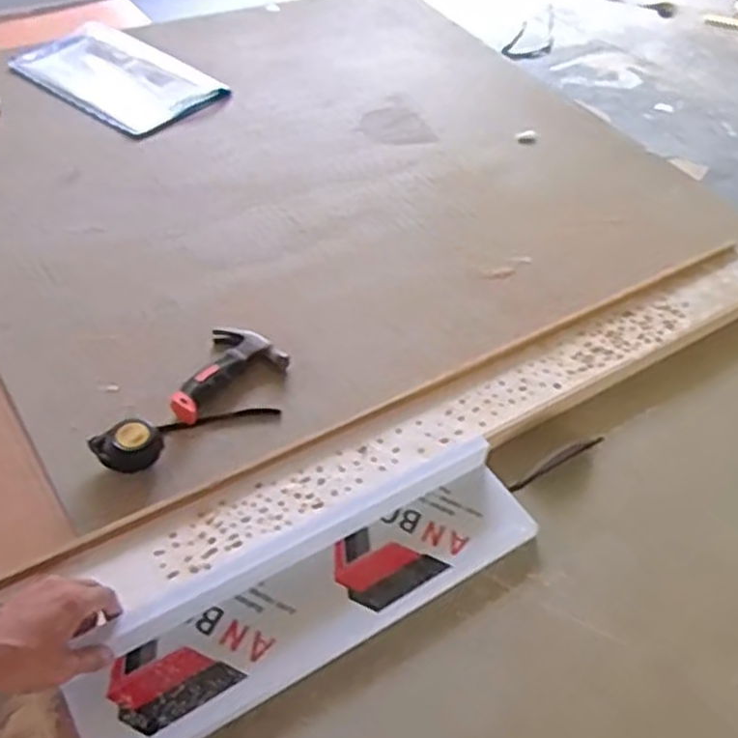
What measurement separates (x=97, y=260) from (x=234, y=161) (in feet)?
1.055

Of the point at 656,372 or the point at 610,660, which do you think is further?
the point at 656,372

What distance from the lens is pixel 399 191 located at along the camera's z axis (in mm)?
1284

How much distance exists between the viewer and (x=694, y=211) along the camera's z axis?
1.304 meters

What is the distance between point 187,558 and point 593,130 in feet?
3.822

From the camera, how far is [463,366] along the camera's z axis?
3.187ft

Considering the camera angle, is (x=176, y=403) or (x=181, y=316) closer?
(x=176, y=403)

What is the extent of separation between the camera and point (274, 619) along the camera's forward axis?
728 millimetres

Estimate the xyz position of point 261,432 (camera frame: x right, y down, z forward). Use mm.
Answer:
(-130, 77, 916)

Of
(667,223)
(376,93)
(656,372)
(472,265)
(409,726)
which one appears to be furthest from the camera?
(376,93)

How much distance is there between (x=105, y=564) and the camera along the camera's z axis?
0.749 m

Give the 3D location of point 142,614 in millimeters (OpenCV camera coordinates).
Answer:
(-205, 223, 683)

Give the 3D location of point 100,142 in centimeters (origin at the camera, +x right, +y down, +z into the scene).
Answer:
(-44.6, -37.6, 127.3)

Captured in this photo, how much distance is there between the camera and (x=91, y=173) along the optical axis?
48.03 inches

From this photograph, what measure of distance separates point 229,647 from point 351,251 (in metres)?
0.637

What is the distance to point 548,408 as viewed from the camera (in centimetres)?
95.3

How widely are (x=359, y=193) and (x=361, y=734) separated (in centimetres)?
85.6

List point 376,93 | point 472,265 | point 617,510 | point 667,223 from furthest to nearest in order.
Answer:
point 376,93 → point 667,223 → point 472,265 → point 617,510

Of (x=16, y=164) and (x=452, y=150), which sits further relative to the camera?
(x=452, y=150)

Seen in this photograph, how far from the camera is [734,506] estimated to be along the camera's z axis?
0.903m

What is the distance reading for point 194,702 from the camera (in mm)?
666

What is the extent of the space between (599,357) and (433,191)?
0.444 meters

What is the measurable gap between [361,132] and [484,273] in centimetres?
43.4
